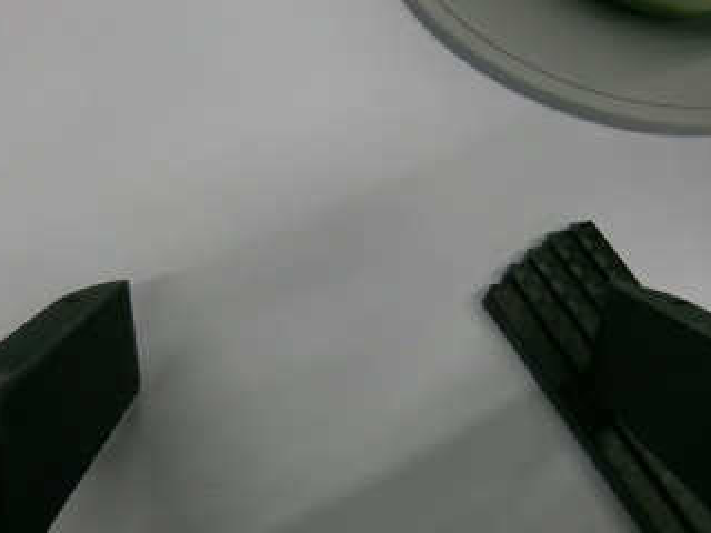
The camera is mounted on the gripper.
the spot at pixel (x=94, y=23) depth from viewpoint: 13.2 centimeters
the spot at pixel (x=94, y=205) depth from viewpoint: 11.1 centimeters
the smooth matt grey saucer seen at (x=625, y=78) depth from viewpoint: 13.5 centimeters
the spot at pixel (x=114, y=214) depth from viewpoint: 11.1 centimeters
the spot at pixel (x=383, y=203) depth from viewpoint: 11.8 centimeters
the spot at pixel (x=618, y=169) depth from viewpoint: 12.8 centimeters
